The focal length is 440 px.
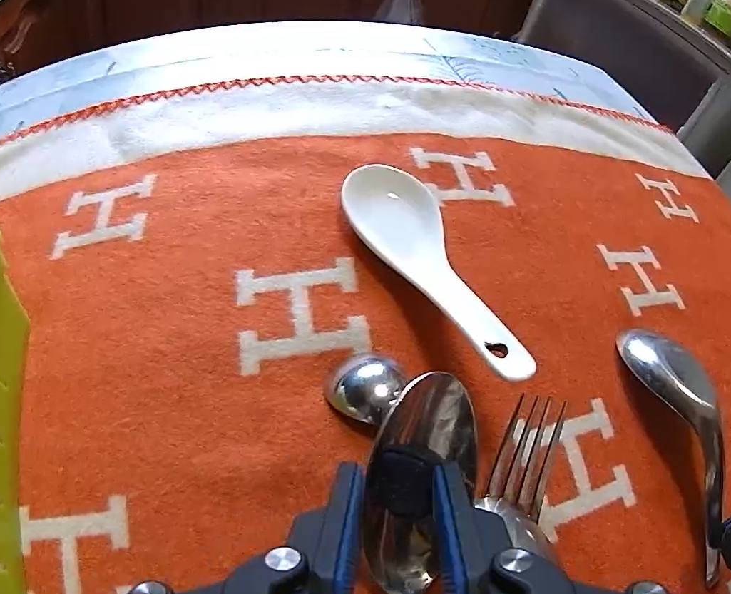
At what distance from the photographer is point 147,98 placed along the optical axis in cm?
23.5

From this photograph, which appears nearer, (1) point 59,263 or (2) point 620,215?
(1) point 59,263

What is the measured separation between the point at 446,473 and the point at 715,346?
0.188 meters

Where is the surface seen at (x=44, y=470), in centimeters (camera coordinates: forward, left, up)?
(10.8, 10.8, -5.1)

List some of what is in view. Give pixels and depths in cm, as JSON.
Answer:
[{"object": "round steel ladle bowl", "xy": [365, 388], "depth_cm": 13.6}, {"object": "steel soup spoon", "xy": [682, 398], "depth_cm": 13.1}, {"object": "large steel spoon", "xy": [418, 448], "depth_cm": 10.7}, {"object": "white ceramic spoon", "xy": [429, 256], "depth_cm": 16.6}, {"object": "orange blanket", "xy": [180, 327], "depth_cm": 14.6}, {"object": "fork", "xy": [525, 456], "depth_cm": 13.4}]

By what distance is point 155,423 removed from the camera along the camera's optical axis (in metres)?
0.125

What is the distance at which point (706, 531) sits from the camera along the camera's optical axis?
112mm

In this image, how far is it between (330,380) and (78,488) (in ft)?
0.302

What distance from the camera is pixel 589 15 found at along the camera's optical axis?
728 mm

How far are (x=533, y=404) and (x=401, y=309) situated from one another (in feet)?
0.196

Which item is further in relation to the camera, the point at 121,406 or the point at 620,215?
the point at 620,215

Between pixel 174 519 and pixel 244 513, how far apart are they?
0.86 inches

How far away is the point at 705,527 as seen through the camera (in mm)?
114

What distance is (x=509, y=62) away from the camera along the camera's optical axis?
35.3 cm

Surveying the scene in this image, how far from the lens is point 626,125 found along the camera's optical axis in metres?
0.317

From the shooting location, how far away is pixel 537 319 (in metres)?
0.169

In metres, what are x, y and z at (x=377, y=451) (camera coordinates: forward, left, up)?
(0.106, -0.003, -0.039)

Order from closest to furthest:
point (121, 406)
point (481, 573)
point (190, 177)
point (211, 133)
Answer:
point (481, 573) → point (121, 406) → point (190, 177) → point (211, 133)
